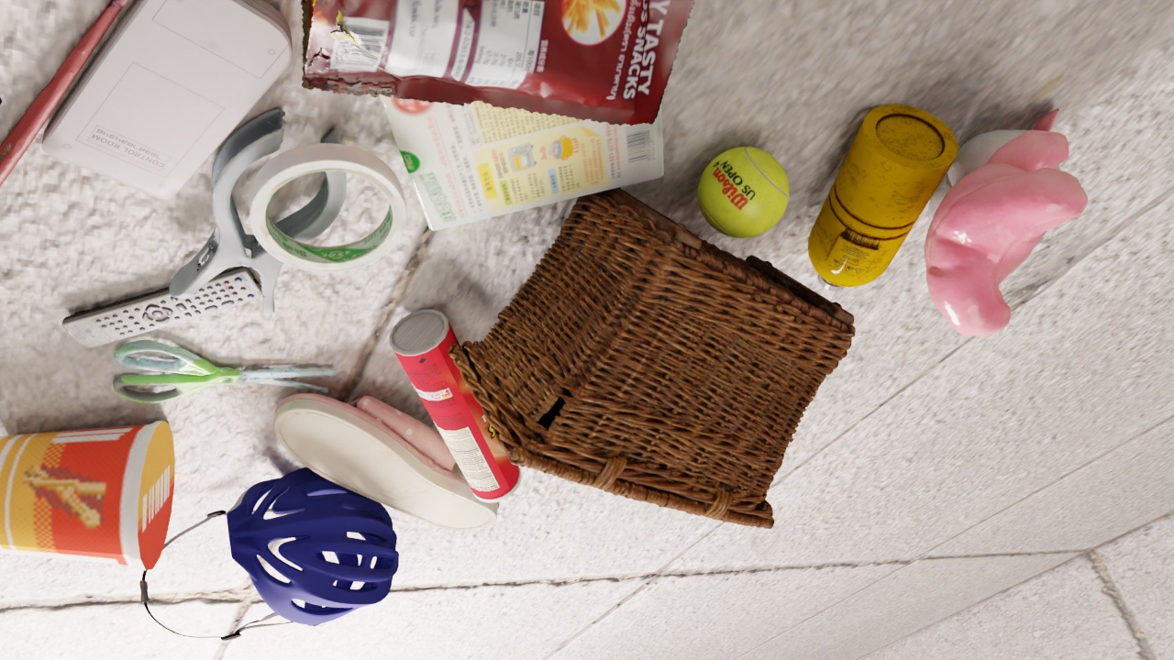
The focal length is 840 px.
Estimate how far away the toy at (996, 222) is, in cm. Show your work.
Edge pixels: (1056, 113), (932, 301)
Physical size across the view: about 16.6 cm
Apparent size = sqrt((1056 - 932)^2 + (301 - 113)^2) = 225 px
Distance from the camera = focal length * physical size / apparent size = 840 * 16.6 / 225 = 62.0 cm
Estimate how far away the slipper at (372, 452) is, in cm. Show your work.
Edge pixels: (275, 408), (495, 518)
Physical size across the view: about 24.0 cm
Apparent size = sqrt((495 - 275)^2 + (518 - 408)^2) = 246 px
Distance from the camera = focal length * physical size / apparent size = 840 * 24.0 / 246 = 82.0 cm
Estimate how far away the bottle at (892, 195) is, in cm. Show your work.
Edge pixels: (926, 111), (823, 280)
Physical size across the view: about 15.6 cm
Apparent size = sqrt((926 - 823)^2 + (280 - 111)^2) = 198 px
Distance from the camera = focal length * physical size / apparent size = 840 * 15.6 / 198 = 66.2 cm
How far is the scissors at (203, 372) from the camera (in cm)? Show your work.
Edge pixels: (115, 375), (331, 375)
Physical size across the view: about 18.0 cm
Apparent size = 331 - 115 = 216 px
Distance from the camera = focal length * physical size / apparent size = 840 * 18.0 / 216 = 70.0 cm
